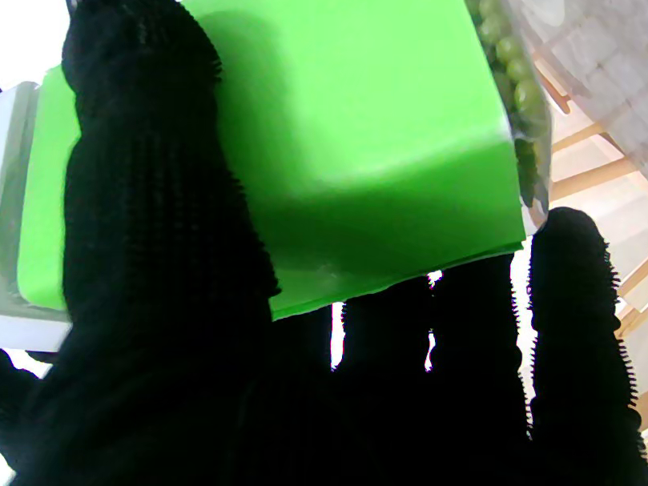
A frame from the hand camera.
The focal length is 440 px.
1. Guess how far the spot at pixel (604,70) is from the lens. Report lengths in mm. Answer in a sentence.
From the lens, the spot at pixel (604,70) is about 352 mm away.
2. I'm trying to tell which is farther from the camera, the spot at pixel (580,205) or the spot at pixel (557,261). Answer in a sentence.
Of the pair the spot at pixel (580,205) and the spot at pixel (557,261), the one farther out is the spot at pixel (580,205).
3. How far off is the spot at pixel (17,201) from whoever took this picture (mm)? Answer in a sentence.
From the look of it, the spot at pixel (17,201) is 101 mm from the camera.
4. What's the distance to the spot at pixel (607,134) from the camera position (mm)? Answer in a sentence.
The distance between the lens and the spot at pixel (607,134) is 433 mm.
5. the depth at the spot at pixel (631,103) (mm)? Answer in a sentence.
The image puts the spot at pixel (631,103) at a depth of 340 mm.
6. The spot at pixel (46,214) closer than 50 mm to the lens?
no
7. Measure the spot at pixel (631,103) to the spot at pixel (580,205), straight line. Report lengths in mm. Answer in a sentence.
Between the spot at pixel (631,103) and the spot at pixel (580,205), the distance is 116 mm.
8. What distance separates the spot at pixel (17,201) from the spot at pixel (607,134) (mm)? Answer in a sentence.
Measured point to point, the spot at pixel (17,201) and the spot at pixel (607,134) are 509 mm apart.
